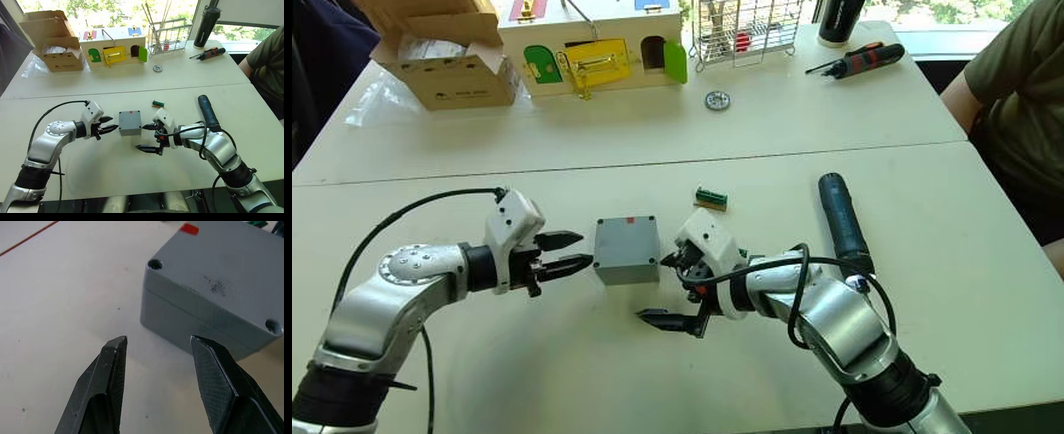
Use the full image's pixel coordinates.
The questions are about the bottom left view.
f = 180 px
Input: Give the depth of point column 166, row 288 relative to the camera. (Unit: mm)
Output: 92 mm from the camera.
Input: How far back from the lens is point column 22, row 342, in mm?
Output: Estimated at 120 mm.
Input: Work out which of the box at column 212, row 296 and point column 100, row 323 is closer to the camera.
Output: The box at column 212, row 296 is nearer.
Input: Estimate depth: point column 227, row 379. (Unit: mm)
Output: Estimated at 61 mm.
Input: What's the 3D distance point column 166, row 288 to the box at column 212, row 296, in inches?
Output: Best guess: 0.9 in.
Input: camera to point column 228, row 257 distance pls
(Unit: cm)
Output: Roughly 9.9 cm from the viewpoint.
